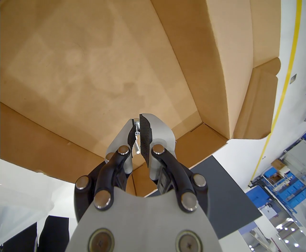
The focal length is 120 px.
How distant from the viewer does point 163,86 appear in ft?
0.580

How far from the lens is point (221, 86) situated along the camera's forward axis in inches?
5.11

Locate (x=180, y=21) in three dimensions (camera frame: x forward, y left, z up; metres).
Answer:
(0.110, -0.033, 0.100)

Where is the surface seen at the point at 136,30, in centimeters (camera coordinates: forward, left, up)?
(12.7, 1.2, 10.3)

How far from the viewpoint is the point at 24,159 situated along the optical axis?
0.373ft

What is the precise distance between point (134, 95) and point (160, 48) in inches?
2.81

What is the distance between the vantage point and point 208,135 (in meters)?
0.226

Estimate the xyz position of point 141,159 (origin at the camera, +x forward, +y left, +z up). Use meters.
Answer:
(0.261, 0.014, -0.088)

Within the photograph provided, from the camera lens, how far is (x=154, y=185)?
22.8 centimetres

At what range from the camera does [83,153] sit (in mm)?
188

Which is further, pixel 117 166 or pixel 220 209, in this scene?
pixel 220 209

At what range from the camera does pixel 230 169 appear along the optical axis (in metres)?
2.744

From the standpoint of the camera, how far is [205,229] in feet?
0.155

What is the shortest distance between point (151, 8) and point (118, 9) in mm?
36

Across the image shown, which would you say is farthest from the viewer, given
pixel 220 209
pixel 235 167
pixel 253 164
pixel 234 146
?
pixel 253 164

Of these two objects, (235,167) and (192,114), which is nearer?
(192,114)

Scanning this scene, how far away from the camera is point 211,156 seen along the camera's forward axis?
31.74 inches

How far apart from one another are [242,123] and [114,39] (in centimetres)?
24.3

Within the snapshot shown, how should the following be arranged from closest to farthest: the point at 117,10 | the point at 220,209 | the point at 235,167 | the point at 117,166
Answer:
1. the point at 117,166
2. the point at 117,10
3. the point at 220,209
4. the point at 235,167

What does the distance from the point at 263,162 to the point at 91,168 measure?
4941mm

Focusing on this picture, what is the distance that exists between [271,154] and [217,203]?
4.099m

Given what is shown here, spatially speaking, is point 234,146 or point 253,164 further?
point 253,164

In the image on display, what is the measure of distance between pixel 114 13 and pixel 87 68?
6.5cm
